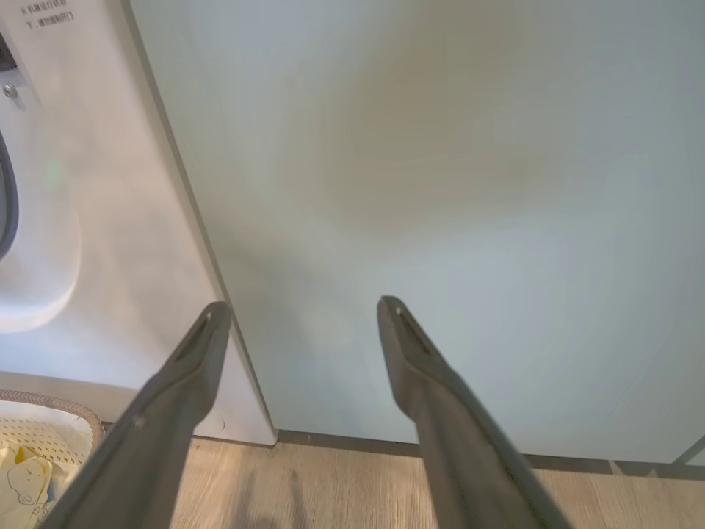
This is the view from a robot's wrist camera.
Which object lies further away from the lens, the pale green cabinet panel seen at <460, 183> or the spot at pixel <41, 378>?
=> spot at pixel <41, 378>
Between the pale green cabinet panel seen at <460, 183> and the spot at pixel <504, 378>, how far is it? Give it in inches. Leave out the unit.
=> 7
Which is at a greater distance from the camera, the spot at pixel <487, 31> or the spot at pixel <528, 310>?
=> spot at pixel <528, 310>
